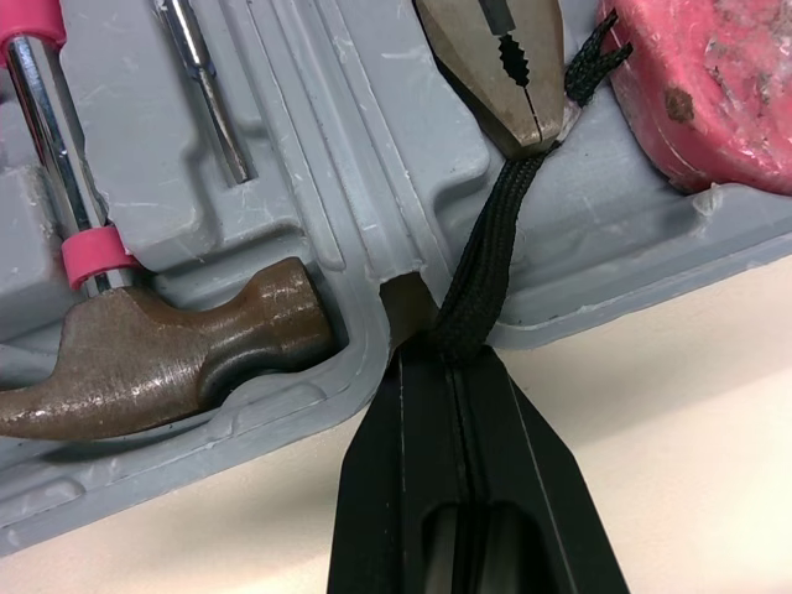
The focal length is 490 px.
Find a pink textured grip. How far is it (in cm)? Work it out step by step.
Pixel: (92, 253)
Opposite edges: (65, 265), (122, 244)
Span in pixels = √((122 - 65)² + (265 - 244)²) = 61 px
Actual span ≈ 1.1 cm
Distance = focal length × actual span / span in pixels = 490 × 1.1 / 61 = 8.8 cm
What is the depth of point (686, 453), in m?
0.097
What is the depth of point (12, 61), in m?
0.092
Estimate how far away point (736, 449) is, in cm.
9.7
